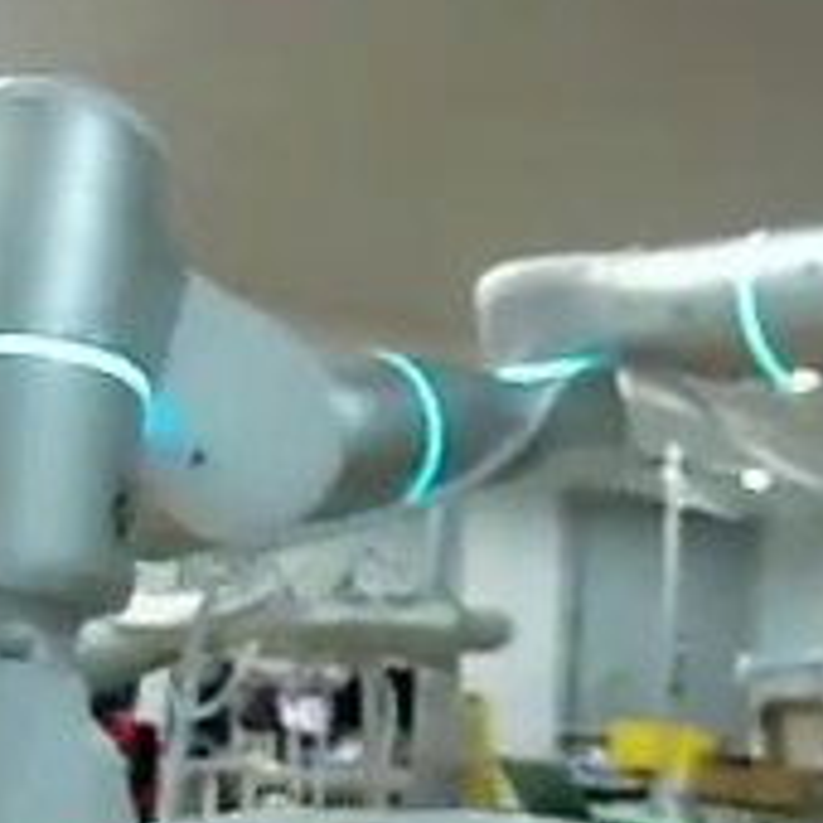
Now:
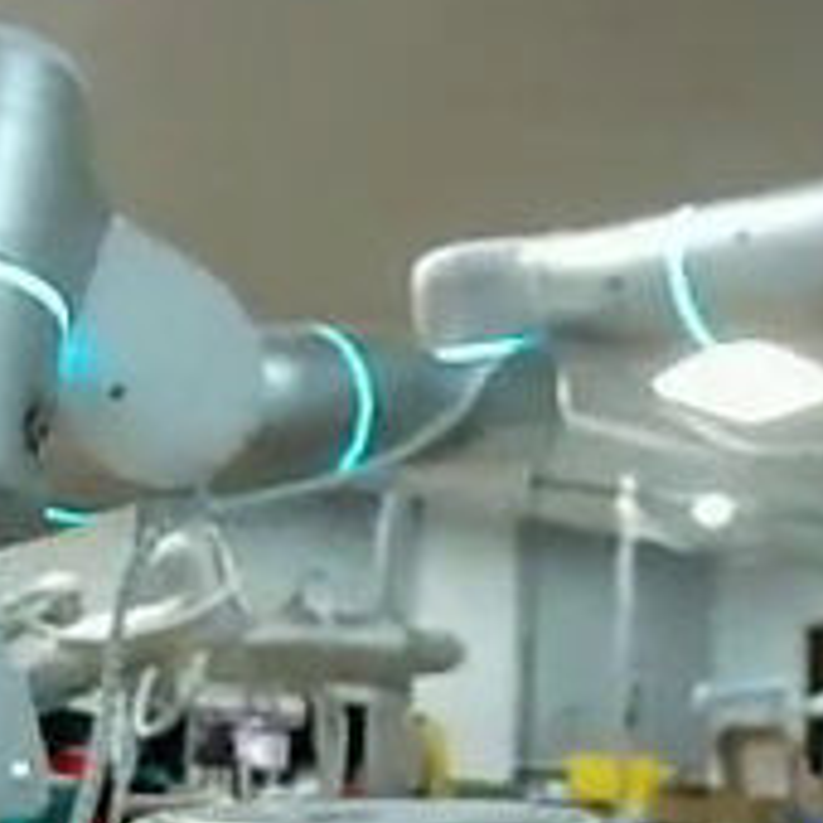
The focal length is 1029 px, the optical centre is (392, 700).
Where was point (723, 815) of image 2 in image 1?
[765, 787]
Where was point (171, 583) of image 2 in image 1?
[226, 574]
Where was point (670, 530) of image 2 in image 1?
[717, 498]
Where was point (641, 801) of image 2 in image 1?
[683, 770]
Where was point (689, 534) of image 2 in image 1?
[736, 502]
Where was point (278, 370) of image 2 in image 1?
[348, 403]
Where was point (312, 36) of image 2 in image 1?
[357, 9]
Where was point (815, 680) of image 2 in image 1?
out of view
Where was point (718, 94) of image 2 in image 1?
[768, 70]
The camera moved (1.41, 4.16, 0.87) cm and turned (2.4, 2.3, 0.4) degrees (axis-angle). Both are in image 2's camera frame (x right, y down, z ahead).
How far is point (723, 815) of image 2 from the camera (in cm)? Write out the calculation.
Same point in image 1: (765, 787)
Lens distortion: too large to triangulate
Depth by eye: about 410.4 cm
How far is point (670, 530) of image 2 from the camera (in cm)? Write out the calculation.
Same point in image 1: (717, 498)
Lens distortion: too large to triangulate
Depth by eye: about 486.2 cm
